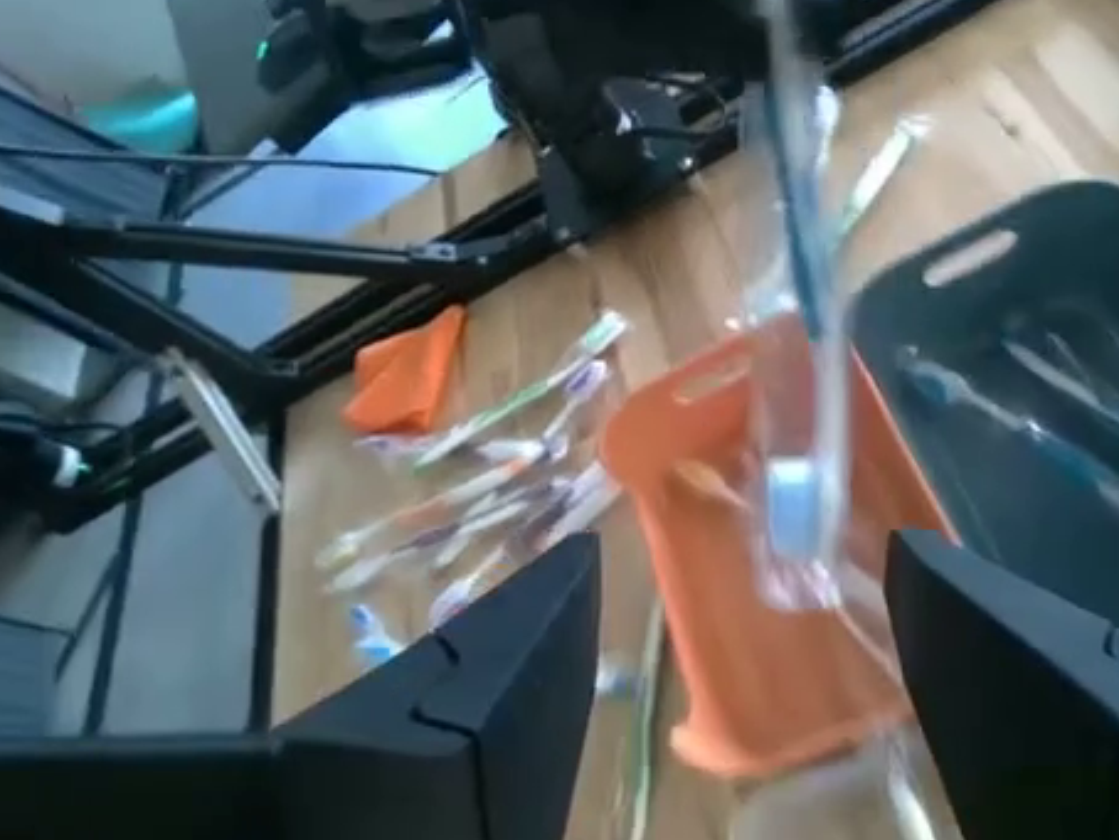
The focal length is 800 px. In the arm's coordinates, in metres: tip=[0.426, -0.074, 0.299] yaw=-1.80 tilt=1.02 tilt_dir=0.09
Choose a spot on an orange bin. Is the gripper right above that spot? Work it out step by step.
Orange bin: at (794, 695)
Going straight down, the gripper lands at: (1034, 818)
Error right in the picture: about -0.097 m
Error up in the picture: about 0.060 m
Picture right, in the arm's axes = (cos(yaw), sin(yaw)) = (cos(-1.80), sin(-1.80)) = (-0.227, -0.974)
Picture up, in the arm's axes = (-sin(yaw), cos(yaw)) = (0.974, -0.227)
Move = error right * picture right + error up * picture up = -0.097 * (-0.227, -0.974) + 0.060 * (0.974, -0.227) = (0.080, 0.081) m
New position = tip + move = (0.426, -0.074) + (0.080, 0.081) = (0.506, 0.007) m
Length of the move = sqrt(0.080^2 + 0.081^2) = 0.114 m
Lined up (within 0.02 m)? 0.114 >= 0.02, so no
